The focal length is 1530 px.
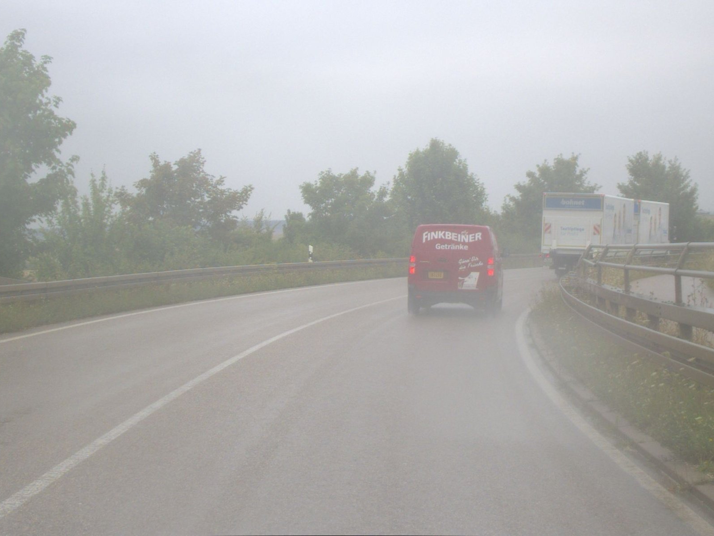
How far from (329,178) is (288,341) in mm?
45726

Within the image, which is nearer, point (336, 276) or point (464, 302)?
point (464, 302)

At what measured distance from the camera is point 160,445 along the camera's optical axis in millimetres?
11424

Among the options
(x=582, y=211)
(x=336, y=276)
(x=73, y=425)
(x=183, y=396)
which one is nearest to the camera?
(x=73, y=425)

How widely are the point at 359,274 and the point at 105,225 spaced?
36.9ft

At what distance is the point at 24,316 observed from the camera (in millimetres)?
23806

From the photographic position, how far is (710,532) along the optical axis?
8371 millimetres

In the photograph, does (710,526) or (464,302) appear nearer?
(710,526)

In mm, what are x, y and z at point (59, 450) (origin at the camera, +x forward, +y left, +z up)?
(10998, 2145, -1309)

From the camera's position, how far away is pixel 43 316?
78.5 feet

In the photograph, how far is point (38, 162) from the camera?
33.0 m

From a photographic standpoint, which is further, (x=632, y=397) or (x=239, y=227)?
(x=239, y=227)

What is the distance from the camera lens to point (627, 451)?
11.6m

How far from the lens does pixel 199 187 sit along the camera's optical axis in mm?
49903

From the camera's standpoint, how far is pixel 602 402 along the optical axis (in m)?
14.3

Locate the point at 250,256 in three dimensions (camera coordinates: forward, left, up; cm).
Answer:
(5246, 367, 38)

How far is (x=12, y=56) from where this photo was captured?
33763 millimetres

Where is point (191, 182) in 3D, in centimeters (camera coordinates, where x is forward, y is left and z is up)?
(5012, 543, 277)

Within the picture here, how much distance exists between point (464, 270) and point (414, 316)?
137 centimetres

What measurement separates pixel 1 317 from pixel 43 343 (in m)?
1.65

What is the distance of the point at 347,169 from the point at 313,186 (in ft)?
5.73

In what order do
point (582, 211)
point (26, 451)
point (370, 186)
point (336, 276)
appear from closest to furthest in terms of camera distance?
point (26, 451)
point (336, 276)
point (582, 211)
point (370, 186)

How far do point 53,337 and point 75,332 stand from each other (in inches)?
42.2
